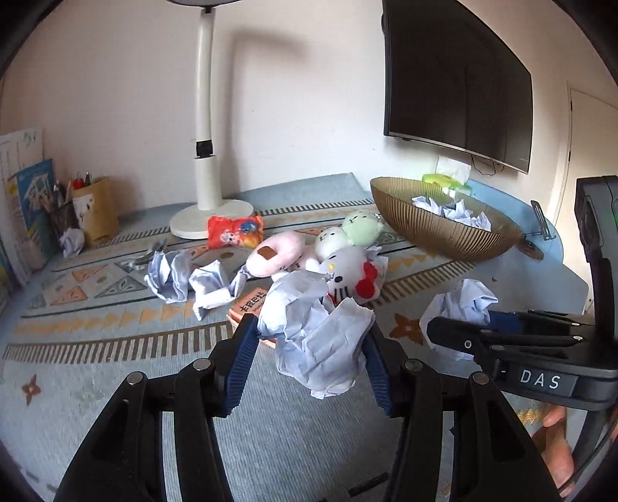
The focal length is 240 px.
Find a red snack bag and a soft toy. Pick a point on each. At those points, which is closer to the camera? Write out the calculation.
Red snack bag: pixel (245, 232), depth ≈ 31.7 cm
Soft toy: pixel (363, 225), depth ≈ 23.3 cm
Compare the depths: 23.3 < 31.7
Closer to the camera: soft toy
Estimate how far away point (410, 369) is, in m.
0.07
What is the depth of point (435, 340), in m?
0.14
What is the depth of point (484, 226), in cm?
33.0
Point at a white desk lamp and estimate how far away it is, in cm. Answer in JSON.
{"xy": [189, 224], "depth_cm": 36.2}
